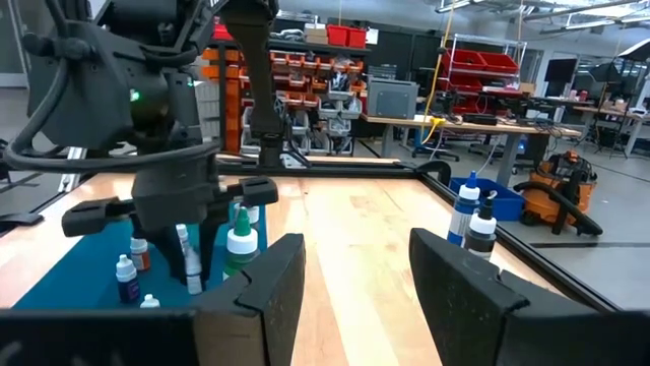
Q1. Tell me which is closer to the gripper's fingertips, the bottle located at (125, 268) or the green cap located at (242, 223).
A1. the green cap

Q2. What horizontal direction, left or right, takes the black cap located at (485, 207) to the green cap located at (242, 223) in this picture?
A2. left

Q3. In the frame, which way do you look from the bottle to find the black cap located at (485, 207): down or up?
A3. up

